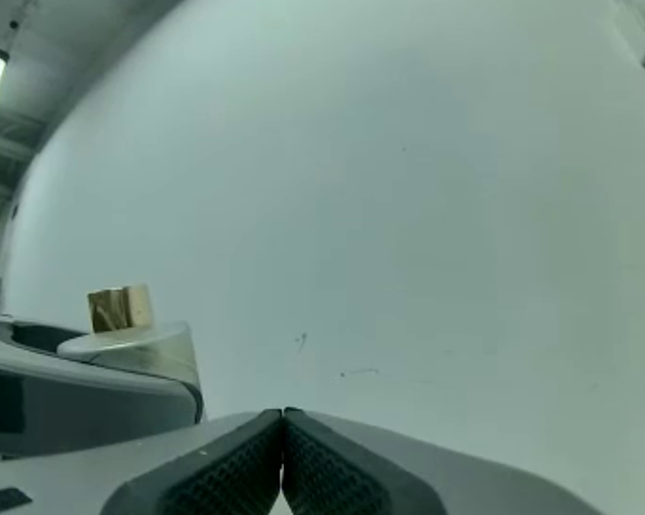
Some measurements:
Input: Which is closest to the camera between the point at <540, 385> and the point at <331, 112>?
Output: the point at <540, 385>
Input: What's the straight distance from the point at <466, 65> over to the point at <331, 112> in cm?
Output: about 17.7 cm
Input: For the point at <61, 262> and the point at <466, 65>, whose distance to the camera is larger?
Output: the point at <61, 262>
